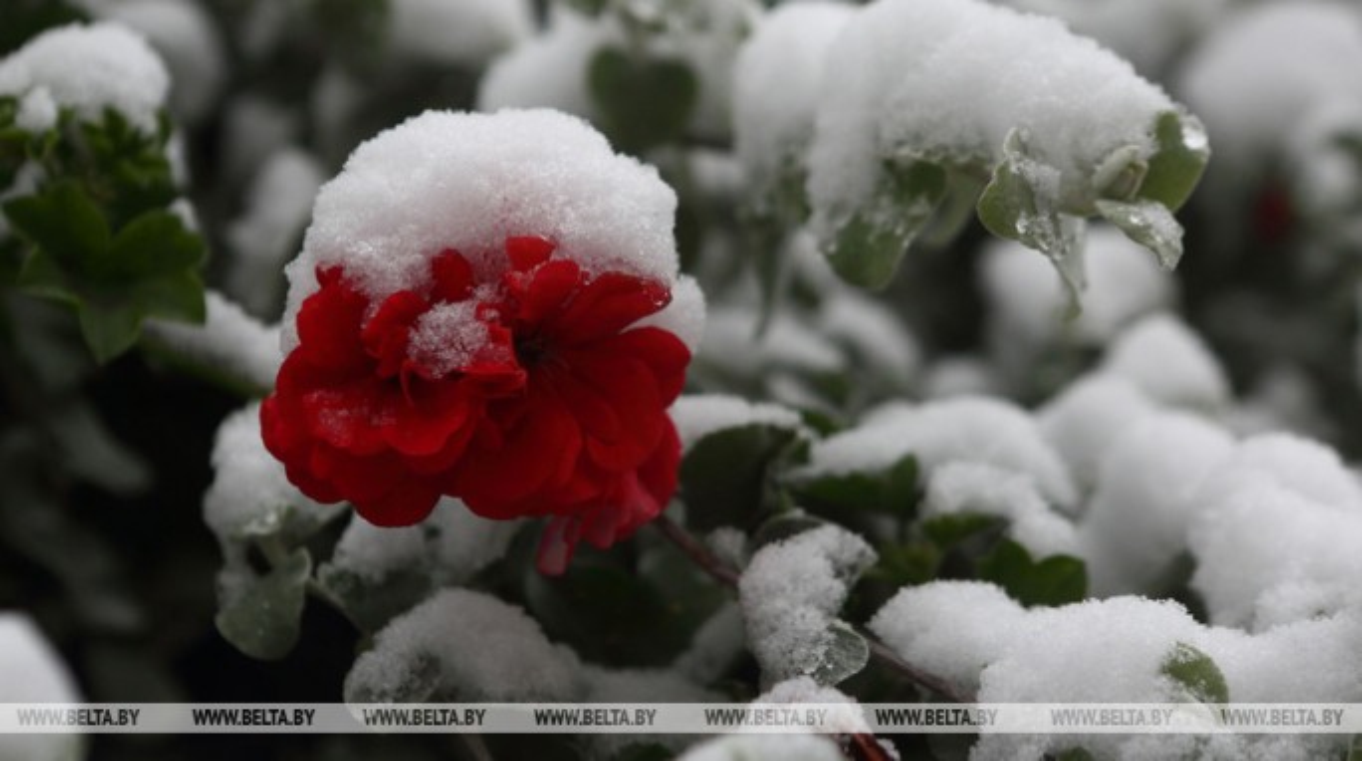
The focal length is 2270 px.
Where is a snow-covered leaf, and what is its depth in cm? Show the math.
Location: (887, 224)
Edge pixels: (845, 277), (932, 164)
Size in pixels = sqrt((932 - 845)^2 + (277 - 164)^2) = 143 px
Physical size: about 2.3 cm
Distance = focal length * physical size / size in pixels = 2270 * 2.3 / 143 = 36.5 cm
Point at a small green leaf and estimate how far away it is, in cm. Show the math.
Location: (1032, 212)
Edge pixels: (1000, 162), (1082, 289)
Size in pixels = sqrt((1082 - 1000)^2 + (289 - 162)^2) = 151 px
Physical size: about 2.3 cm
Distance = focal length * physical size / size in pixels = 2270 * 2.3 / 151 = 34.6 cm
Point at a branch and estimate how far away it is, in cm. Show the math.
Location: (873, 642)
Edge pixels: (654, 522), (972, 702)
Size in pixels = sqrt((972 - 654)^2 + (702 - 522)^2) = 365 px
Physical size: about 5.8 cm
Distance = focal length * physical size / size in pixels = 2270 * 5.8 / 365 = 36.1 cm
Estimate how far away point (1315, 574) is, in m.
0.351
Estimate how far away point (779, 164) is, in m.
0.402
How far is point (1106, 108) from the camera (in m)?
0.353
